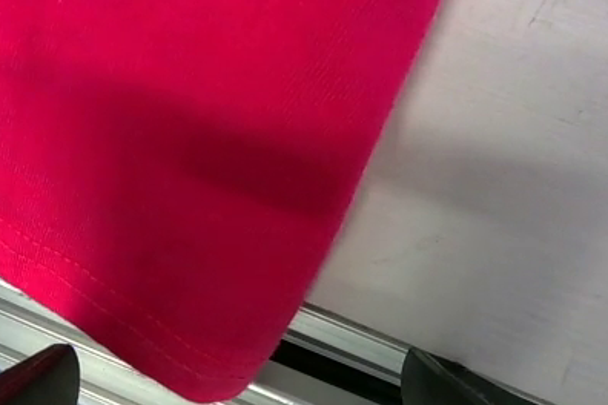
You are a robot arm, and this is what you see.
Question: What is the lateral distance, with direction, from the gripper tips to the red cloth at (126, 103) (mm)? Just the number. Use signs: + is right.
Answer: -17

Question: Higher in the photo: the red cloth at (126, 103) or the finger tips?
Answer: the red cloth at (126, 103)

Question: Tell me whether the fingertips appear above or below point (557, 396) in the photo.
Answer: above

